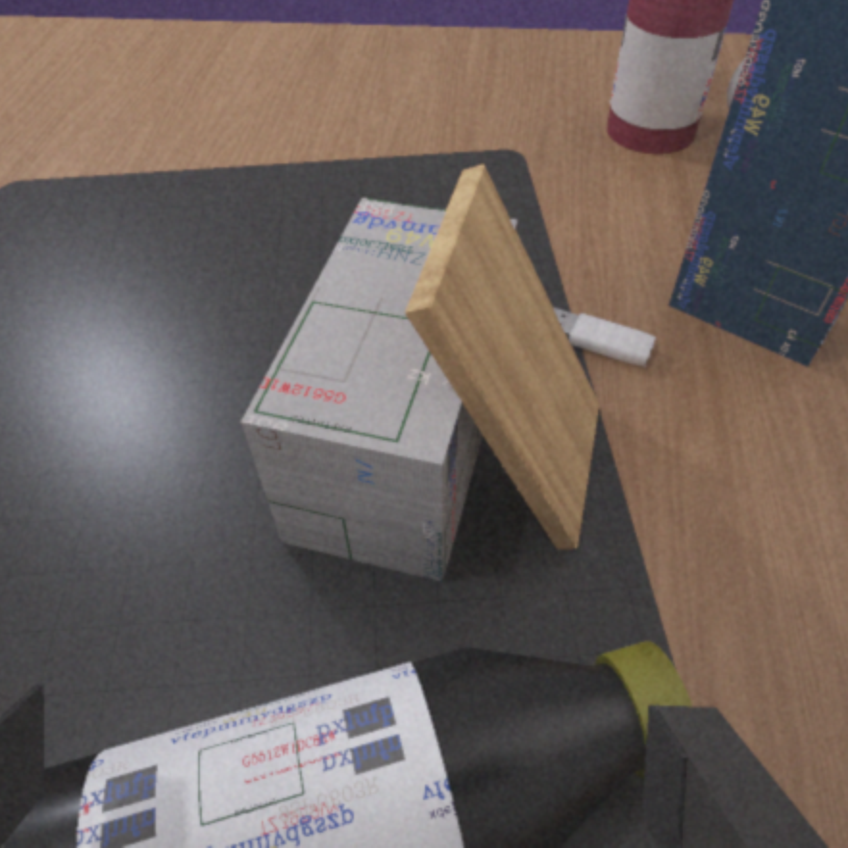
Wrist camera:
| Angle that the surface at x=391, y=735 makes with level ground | 9° |
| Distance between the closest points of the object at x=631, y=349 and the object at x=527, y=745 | 12.8 cm |
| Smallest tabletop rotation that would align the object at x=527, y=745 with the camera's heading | 75° |
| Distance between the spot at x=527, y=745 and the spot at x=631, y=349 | 17.6 cm |
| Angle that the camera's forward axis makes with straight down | 38° |
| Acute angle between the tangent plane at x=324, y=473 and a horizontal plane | 90° |
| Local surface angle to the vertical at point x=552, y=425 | 27° |
